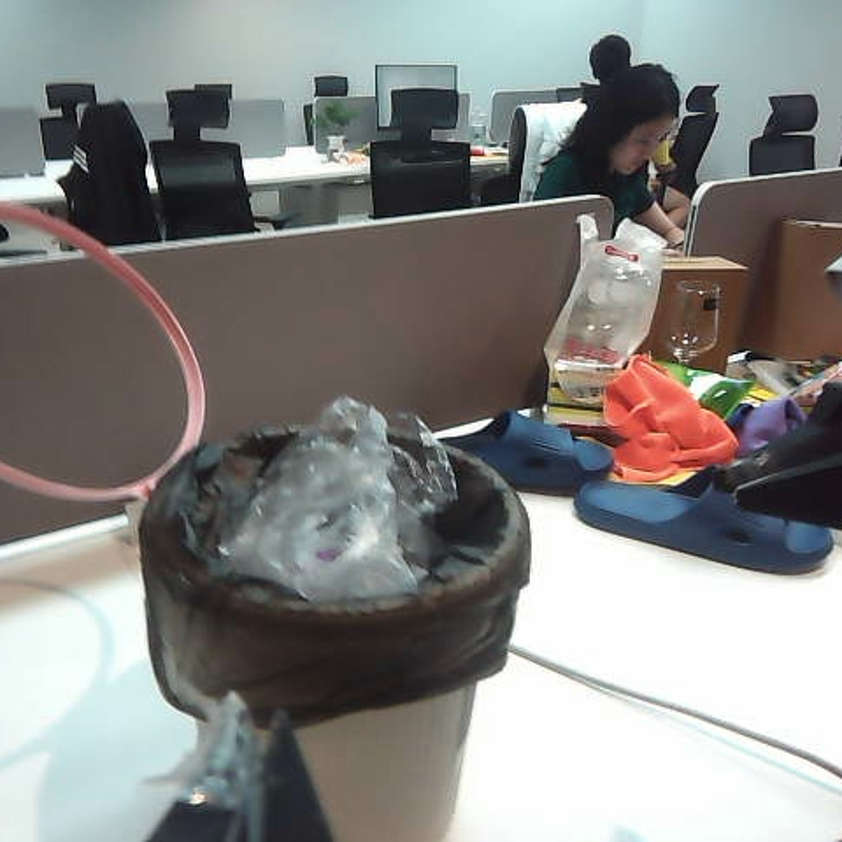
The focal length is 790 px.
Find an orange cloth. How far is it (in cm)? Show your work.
Location: (662, 423)
Edge pixels: (620, 476), (692, 397)
Span in pixels = √((692 − 620)² + (476 − 397)²) = 107 px
True span ≈ 15.1 cm
Depth = focal length × true span / span in pixels = 790 × 15.1 / 107 = 111.5 cm
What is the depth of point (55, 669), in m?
0.762
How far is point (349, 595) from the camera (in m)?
0.490
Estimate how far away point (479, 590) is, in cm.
44.7
